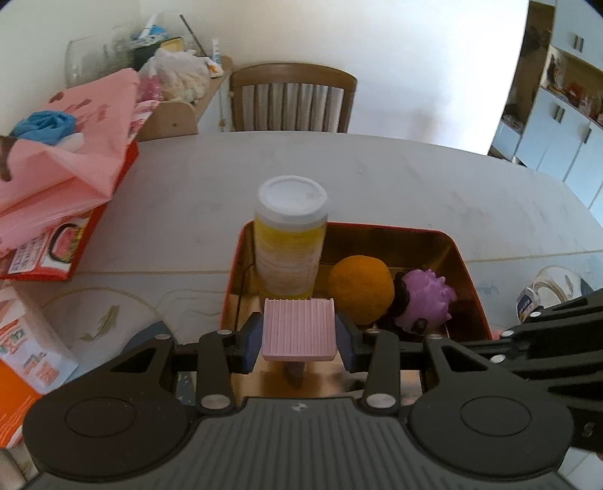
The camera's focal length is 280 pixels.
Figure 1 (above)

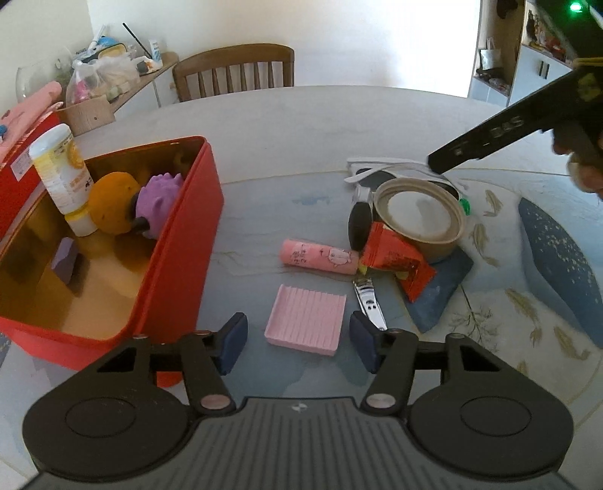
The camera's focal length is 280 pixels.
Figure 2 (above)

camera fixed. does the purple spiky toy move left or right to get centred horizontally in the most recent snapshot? Right.
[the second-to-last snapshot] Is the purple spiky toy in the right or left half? Right.
